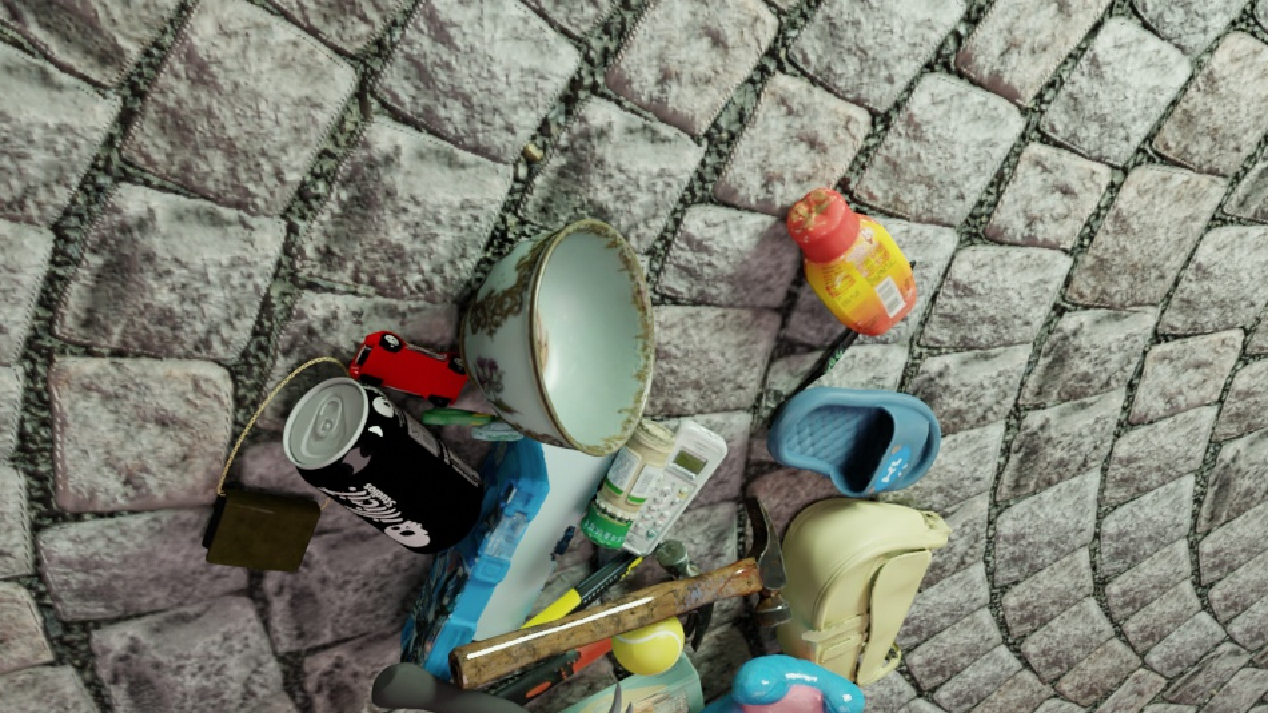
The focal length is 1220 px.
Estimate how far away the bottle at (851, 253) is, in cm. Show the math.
Opposite edges: (802, 196), (897, 323)
Real size parallel to the image plane ≈ 12.3 cm
Size in the image = √((897 − 802)² + (323 − 196)²) = 159 px
Distance from the camera = focal length × real size ÷ size in the image = 1220 × 12.3 ÷ 159 = 94.4 cm
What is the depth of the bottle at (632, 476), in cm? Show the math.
Opposite edges: (663, 425), (594, 543)
Real size parallel to the image plane ≈ 11.4 cm
Size in the image = √((663 − 594)² + (543 − 425)²) = 137 px
Distance from the camera = focal length × real size ÷ size in the image = 1220 × 11.4 ÷ 137 = 101.5 cm
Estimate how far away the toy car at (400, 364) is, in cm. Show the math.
Opposite edges: (357, 350), (463, 388)
Real size parallel to the image plane ≈ 8.0 cm
Size in the image = √((463 − 357)² + (388 − 350)²) = 113 px
Distance from the camera = focal length × real size ÷ size in the image = 1220 × 8.0 ÷ 113 = 86.4 cm
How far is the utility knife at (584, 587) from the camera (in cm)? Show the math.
Opposite edges: (532, 626), (633, 555)
Real size parallel to the image plane ≈ 11.1 cm
Size in the image = √((633 − 532)² + (626 − 555)²) = 123 px
Distance from the camera = focal length × real size ÷ size in the image = 1220 × 11.1 ÷ 123 = 110.1 cm
